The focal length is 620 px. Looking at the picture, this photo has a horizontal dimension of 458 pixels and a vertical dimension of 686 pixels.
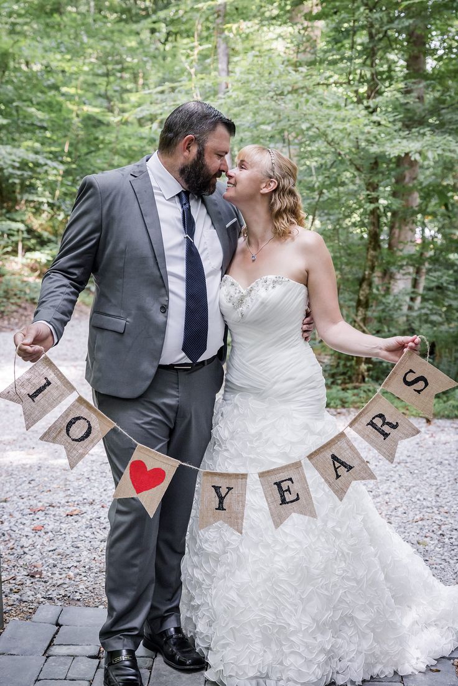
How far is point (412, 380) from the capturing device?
7.65 ft

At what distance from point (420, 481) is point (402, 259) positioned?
3.32 m

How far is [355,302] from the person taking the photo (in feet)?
25.7

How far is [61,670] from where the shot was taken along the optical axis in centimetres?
240

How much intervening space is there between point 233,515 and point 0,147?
10.1 m

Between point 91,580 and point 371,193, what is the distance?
5139 mm

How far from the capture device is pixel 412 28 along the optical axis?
267 inches

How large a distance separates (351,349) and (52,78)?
39.7ft

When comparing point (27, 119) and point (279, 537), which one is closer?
point (279, 537)

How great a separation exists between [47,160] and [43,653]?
1081 centimetres

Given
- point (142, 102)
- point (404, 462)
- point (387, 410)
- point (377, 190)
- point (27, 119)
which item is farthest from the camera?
point (27, 119)

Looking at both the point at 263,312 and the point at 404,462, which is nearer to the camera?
the point at 263,312

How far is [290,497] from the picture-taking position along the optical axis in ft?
7.40

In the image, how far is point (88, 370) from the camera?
2479 mm

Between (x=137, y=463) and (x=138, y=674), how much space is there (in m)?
0.79

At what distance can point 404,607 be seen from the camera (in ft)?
8.66

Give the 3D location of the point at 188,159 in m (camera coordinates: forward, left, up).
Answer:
(2.41, 0.16, 0.71)

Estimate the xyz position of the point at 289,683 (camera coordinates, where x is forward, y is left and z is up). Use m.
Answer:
(2.24, -0.22, -1.23)

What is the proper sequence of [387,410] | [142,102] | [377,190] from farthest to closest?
1. [142,102]
2. [377,190]
3. [387,410]

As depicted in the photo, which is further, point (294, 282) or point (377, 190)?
point (377, 190)

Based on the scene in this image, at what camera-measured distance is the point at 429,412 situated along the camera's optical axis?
2361 millimetres

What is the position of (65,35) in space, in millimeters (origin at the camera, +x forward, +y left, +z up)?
(12195, 3225, 6059)

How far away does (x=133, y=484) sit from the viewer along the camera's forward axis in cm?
216
